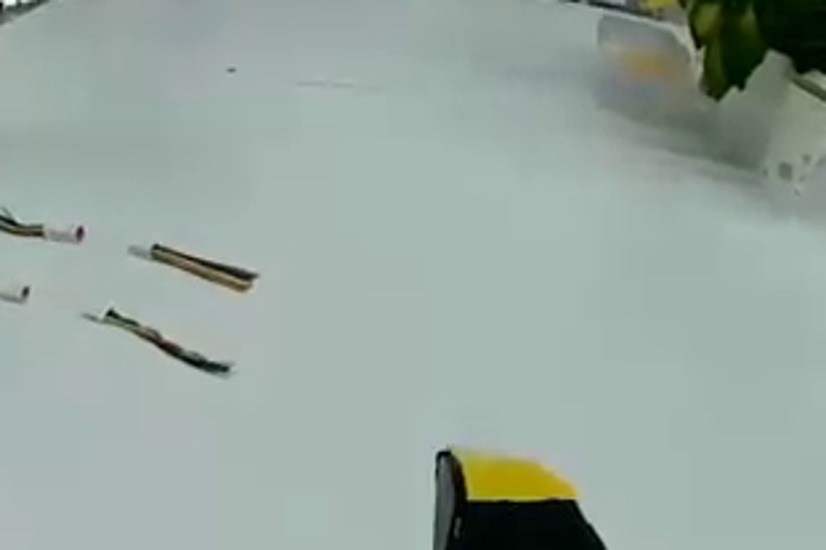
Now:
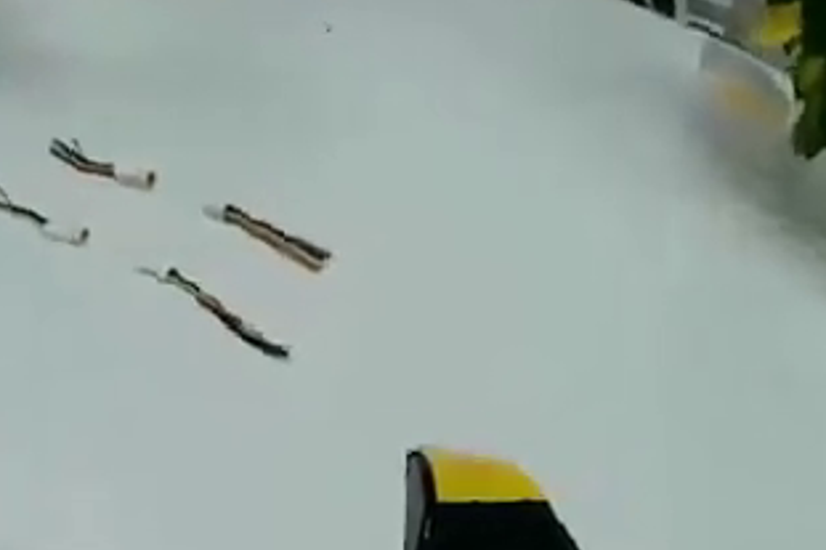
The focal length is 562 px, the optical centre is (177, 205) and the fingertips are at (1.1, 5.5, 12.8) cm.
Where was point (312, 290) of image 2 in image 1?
[243, 309]
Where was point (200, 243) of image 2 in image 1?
[132, 281]
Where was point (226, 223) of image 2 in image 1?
[154, 260]
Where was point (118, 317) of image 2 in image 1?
[63, 362]
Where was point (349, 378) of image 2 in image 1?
[289, 386]
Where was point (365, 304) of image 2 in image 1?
[296, 314]
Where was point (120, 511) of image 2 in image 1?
[90, 536]
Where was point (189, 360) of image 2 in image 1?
[134, 391]
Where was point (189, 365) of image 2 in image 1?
[134, 396]
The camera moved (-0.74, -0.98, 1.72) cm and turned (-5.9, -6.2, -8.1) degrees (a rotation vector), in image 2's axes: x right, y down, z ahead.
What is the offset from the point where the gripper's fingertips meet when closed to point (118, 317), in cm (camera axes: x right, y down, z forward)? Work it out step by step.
In image 1: (63, 362)
Lens distortion: too large to triangulate
Depth by eye ~ 27.0 cm
Right of the camera = (x - centre x) * depth / focal length = (118 - 177) * 27.0 / 562 = -2.8 cm
Down from the camera = (y - centre y) * depth / focal length = (317 - 205) * 27.0 / 562 = 5.4 cm
Offset = (right, down, depth) - fingertips = (-2.8, 5.4, 27.0) - (1.1, 5.5, 12.8) = (-3.9, -0.1, 14.2) cm
Would the fingertips close on that exact spot? no
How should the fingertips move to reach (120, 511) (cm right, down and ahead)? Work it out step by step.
In image 1: (90, 536)
Lens distortion: too large to triangulate
Depth by eye ~ 19.1 cm
Right of the camera ~ -2.2 cm
Down from the camera ~ 11.7 cm
Offset = (right, down, depth) - fingertips = (-2.2, 11.7, 19.1) - (1.1, 5.5, 12.8) = (-3.3, 6.2, 6.3) cm
Would the fingertips close on that exact spot? no
